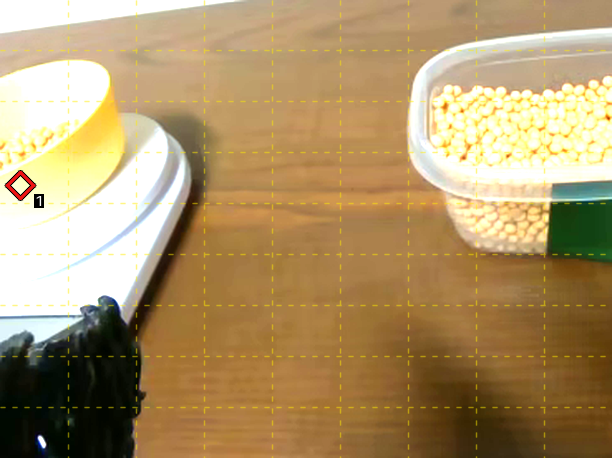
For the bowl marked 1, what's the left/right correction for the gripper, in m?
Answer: Left 0.187 meters.
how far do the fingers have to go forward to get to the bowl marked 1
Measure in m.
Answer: 0.167 meters.
